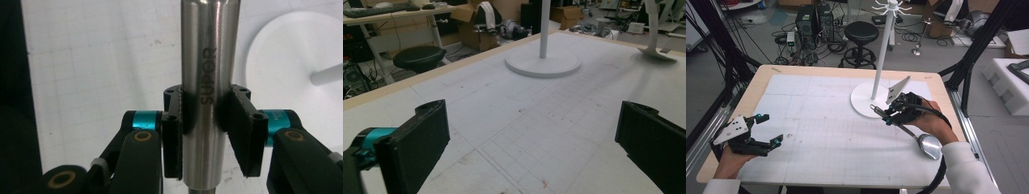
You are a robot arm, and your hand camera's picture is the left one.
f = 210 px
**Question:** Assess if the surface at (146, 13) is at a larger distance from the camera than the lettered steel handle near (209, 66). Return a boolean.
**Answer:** True

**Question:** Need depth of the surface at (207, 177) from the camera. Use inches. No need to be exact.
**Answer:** Around 4 inches

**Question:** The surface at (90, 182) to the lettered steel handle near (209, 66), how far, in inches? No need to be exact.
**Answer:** Around 2 inches

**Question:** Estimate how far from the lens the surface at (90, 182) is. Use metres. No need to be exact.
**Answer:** Around 0.06 metres

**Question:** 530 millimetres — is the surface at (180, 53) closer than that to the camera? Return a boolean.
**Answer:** True

